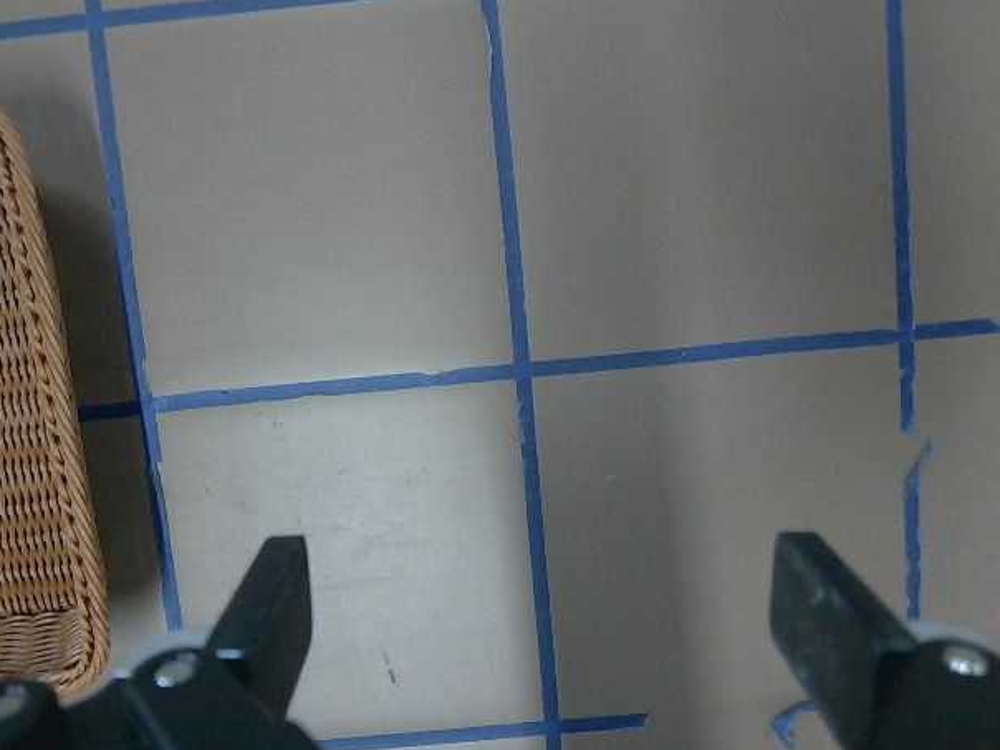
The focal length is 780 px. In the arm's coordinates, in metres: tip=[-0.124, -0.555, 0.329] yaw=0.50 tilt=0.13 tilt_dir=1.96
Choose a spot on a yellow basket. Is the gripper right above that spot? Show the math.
Yellow basket: at (24, 580)
Going straight down, the gripper lands at: (508, 390)
Error right in the picture ≈ -0.302 m
Error up in the picture ≈ -0.110 m
Picture right, in the arm's axes = (cos(yaw), sin(yaw)) = (cos(0.50), sin(0.50)) = (0.878, 0.479)
Picture up, in the arm's axes = (-sin(yaw), cos(yaw)) = (-0.479, 0.878)
Move = error right * picture right + error up * picture up = -0.302 * (0.878, 0.479) + (-0.110) * (-0.479, 0.878) = (-0.212, -0.241) m
New position = tip + move = (-0.124, -0.555) + (-0.212, -0.241) = (-0.336, -0.796) m
Distance to move = sqrt((-0.212)^2 + (-0.241)^2) = 0.321 m
Lined up (within 0.02 m)? 0.321 >= 0.02, so no
